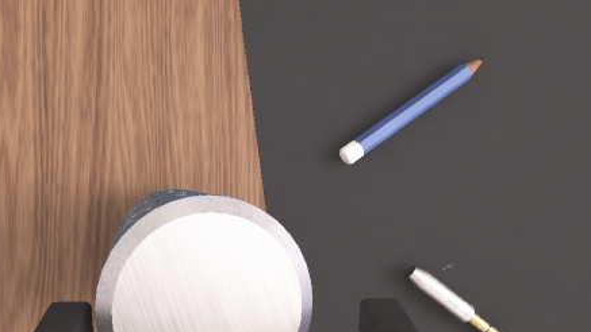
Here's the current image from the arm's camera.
Let me know the depth of the spot at column 146, row 217. I need it in centimetres.
Answer: 12.7 centimeters.
How far is the spot at column 22, row 68 from me, looking through this camera, in centimetres?
Answer: 23.9 centimeters.
Work out which of the can at column 202, row 301 and the pencil at column 409, row 112 is closer to the camera.
Answer: The can.
For the log: distance between the can at column 202, row 301 and the plug at column 455, row 305, in centimetres?
Answer: 19.0 centimeters.
Camera-to-plug at column 455, row 305 range, in centimetres?
Answer: 28.4 centimeters.
Quick sanity check: the spot at column 521, row 57 more than 60 centimeters out from the camera?
Answer: No.
Is the gap between the camera and the spot at column 172, row 0 smaller than 20 centimeters?
Answer: No.
What distance separates the spot at column 230, row 47 from the camera, in centimetres?
Answer: 26.6 centimeters.
